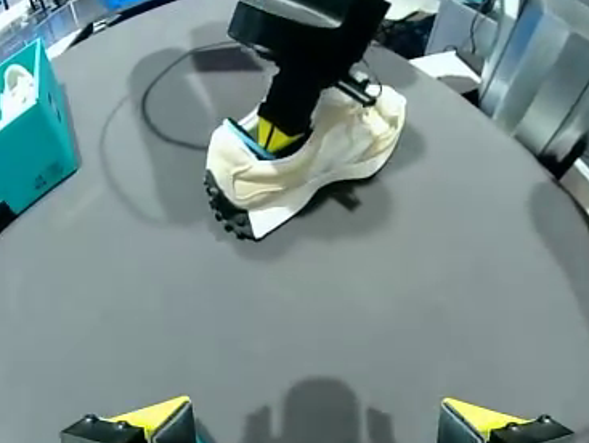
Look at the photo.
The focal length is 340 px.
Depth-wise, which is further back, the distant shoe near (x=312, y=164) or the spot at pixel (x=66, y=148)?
The spot at pixel (x=66, y=148) lies farther out.
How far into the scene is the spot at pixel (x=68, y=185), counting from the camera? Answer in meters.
Maybe 0.422 meters.
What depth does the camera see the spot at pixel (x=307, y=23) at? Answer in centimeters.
Approximately 18.8 centimeters.
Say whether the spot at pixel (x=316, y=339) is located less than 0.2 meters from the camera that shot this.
No
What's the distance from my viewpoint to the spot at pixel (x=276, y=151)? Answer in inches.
About 12.8 inches.
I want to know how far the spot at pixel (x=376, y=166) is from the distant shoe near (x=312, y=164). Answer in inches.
Straight line: 4.2 inches.
